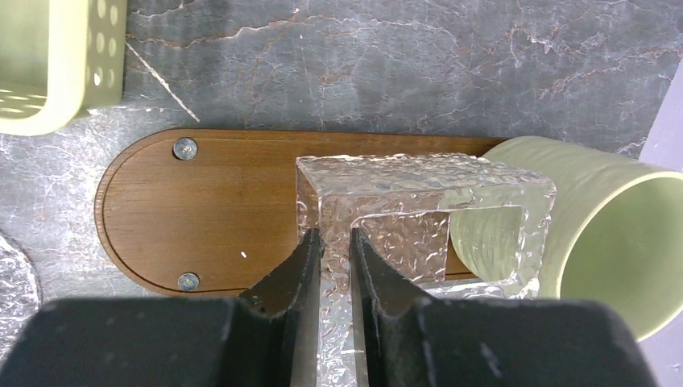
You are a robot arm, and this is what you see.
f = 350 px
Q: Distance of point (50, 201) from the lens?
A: 20.0 centimeters
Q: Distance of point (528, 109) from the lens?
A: 25.6 centimeters
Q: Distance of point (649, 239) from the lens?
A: 19.1 centimeters
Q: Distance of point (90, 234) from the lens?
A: 21.0 centimeters
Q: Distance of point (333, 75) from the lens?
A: 21.8 centimeters
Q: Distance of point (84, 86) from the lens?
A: 11.9 centimeters
